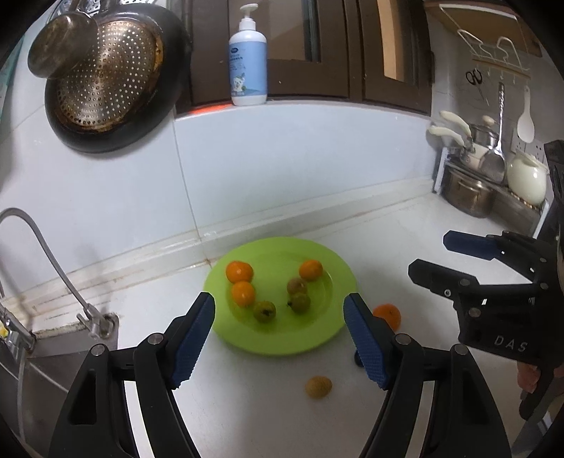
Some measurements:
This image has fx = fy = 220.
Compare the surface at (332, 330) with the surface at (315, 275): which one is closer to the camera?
The surface at (332, 330)
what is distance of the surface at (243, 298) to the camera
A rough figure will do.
11 inches
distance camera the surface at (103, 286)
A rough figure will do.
11 inches
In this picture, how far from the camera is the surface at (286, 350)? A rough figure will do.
8 inches
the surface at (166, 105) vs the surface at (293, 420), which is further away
The surface at (166, 105)
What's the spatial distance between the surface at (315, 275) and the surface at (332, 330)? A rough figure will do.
4 inches
